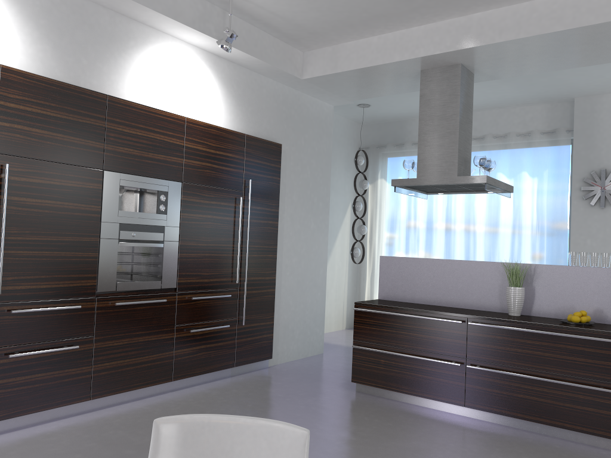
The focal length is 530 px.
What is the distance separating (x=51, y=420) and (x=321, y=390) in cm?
234

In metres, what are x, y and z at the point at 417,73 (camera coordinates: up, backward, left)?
(1.61, -5.47, -1.16)

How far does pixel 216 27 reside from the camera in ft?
15.7

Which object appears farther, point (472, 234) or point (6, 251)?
point (472, 234)

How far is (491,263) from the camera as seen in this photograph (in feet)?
15.7

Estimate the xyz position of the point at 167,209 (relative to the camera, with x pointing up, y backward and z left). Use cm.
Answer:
(18, -468, 122)

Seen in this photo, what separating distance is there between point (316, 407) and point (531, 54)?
369 cm

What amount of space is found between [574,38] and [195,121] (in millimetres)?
3358

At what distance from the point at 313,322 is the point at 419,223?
2.78 meters

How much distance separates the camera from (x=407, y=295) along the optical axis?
526 centimetres

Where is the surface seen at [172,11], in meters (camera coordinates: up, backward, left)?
(1.80, -4.39, 1.10)

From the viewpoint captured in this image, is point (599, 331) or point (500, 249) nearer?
point (599, 331)

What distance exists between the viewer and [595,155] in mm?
6895

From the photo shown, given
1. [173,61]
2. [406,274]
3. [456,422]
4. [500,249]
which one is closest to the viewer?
[456,422]

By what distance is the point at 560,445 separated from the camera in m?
3.86

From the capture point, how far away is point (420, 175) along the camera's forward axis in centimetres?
531

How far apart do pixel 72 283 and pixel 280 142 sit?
287 cm

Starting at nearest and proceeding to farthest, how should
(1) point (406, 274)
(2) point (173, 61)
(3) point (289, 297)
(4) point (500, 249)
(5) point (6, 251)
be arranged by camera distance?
(5) point (6, 251) < (2) point (173, 61) < (1) point (406, 274) < (3) point (289, 297) < (4) point (500, 249)

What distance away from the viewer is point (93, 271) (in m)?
4.11

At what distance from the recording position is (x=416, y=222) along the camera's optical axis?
8.44m

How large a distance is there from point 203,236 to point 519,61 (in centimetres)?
342

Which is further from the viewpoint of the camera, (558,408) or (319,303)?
(319,303)

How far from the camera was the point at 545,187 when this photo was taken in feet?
24.1
